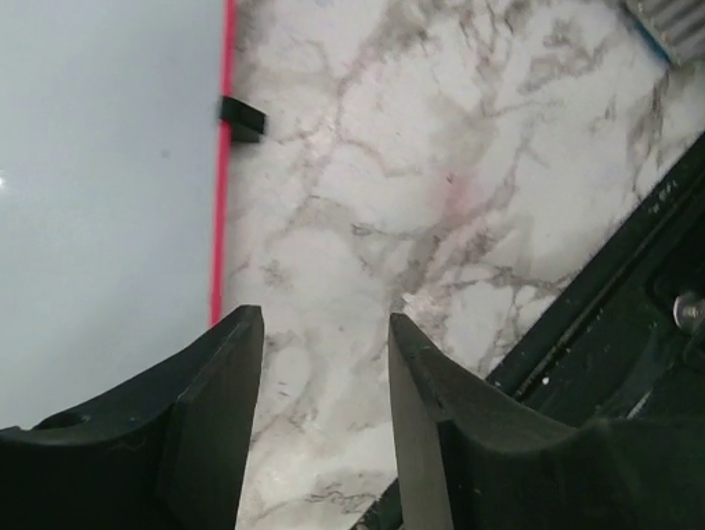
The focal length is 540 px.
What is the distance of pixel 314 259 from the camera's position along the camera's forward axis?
0.33 metres

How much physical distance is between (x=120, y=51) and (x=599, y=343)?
1.107 feet

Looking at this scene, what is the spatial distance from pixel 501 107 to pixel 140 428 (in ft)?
1.14

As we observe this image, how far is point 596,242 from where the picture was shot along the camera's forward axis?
1.220 feet

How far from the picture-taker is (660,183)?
0.39m

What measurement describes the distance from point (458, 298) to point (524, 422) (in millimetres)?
275

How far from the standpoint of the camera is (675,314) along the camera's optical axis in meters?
0.37

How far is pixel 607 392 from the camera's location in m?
0.36

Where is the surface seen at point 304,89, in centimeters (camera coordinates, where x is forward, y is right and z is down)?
(33.7, -3.0, -11.0)

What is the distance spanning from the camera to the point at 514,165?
0.36 m

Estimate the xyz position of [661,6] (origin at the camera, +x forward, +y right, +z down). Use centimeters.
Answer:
(37.1, 21.3, -17.8)

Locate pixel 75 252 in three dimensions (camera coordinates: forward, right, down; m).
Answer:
(0.241, -0.125, -0.006)

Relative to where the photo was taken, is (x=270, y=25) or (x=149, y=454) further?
(x=270, y=25)

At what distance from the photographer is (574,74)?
0.38 metres

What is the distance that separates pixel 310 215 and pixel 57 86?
5.94 inches

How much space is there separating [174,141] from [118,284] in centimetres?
7.9

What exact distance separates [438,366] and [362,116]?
0.863 feet

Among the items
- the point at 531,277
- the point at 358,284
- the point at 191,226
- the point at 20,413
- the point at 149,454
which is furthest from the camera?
the point at 531,277

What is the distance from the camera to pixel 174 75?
0.913ft

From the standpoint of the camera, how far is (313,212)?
0.33 metres

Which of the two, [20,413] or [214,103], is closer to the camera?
[20,413]

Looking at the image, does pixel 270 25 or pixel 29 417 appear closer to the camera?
pixel 29 417

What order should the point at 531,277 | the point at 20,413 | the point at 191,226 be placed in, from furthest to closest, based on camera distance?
1. the point at 531,277
2. the point at 191,226
3. the point at 20,413
